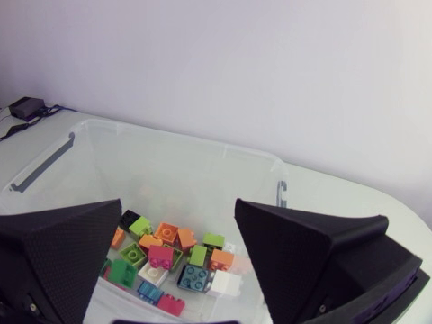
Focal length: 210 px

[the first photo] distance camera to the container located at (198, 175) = 25.3 cm
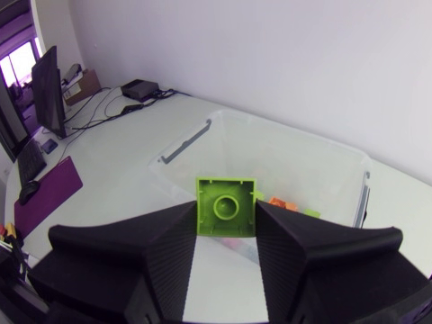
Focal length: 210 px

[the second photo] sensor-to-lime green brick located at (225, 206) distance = 10.8 cm
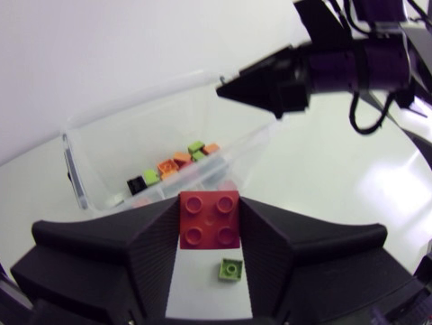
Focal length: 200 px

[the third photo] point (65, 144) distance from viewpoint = 20.6 cm
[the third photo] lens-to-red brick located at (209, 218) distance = 10.0 cm
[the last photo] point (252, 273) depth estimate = 7.6 cm
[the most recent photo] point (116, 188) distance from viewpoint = 34.4 cm
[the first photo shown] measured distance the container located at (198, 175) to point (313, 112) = 32.5 cm
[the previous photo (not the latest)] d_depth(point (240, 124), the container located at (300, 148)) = 5.0 cm
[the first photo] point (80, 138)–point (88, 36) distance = 44.0 cm
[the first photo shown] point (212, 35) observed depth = 38.2 cm
